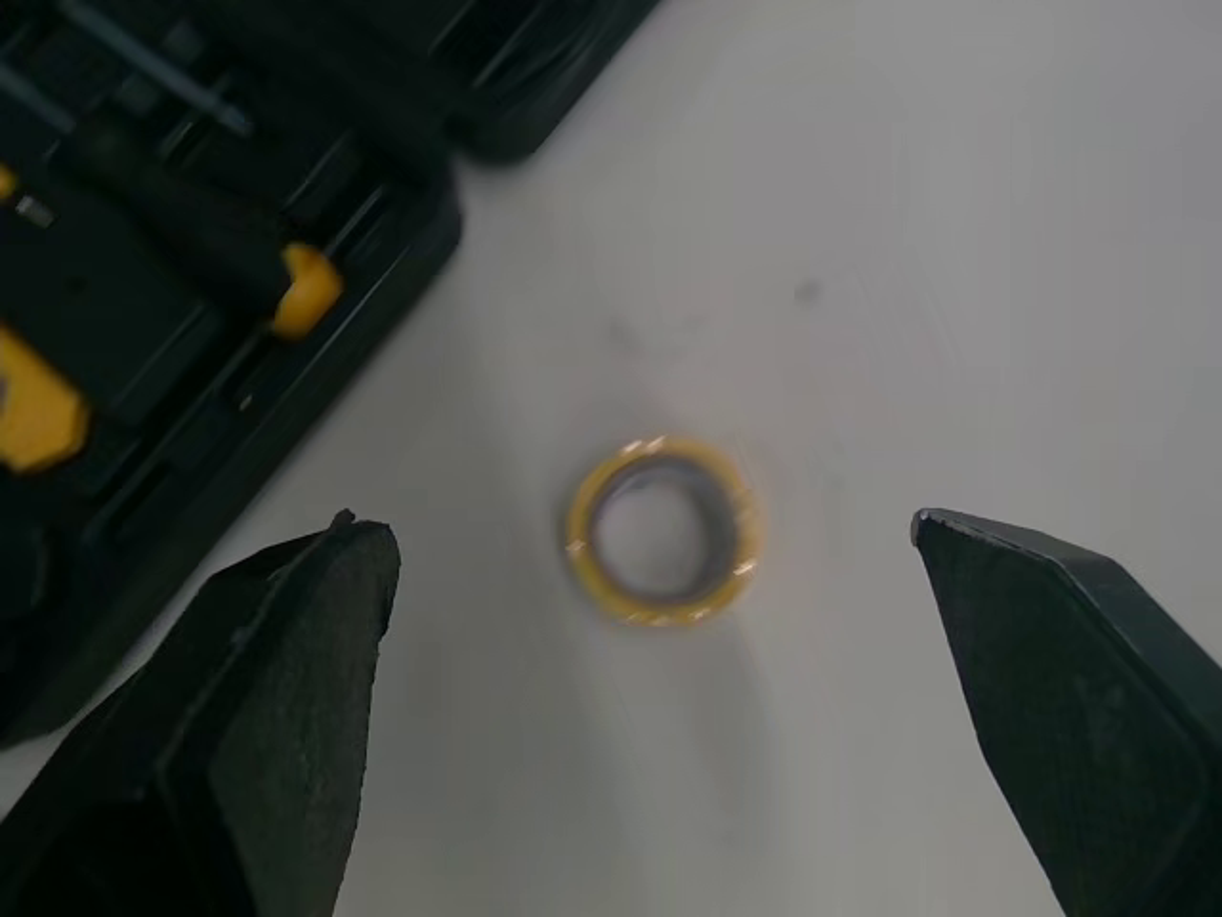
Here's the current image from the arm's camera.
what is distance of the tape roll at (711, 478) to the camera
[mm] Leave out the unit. 202
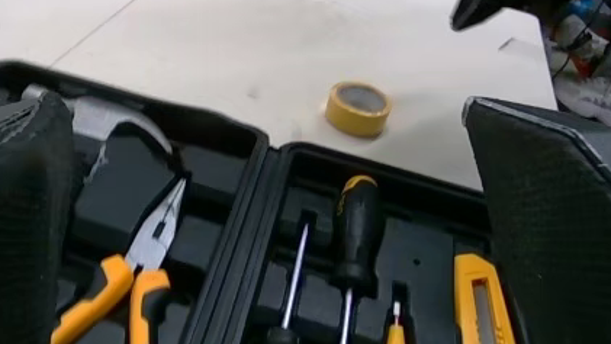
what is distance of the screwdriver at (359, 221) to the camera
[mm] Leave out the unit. 300
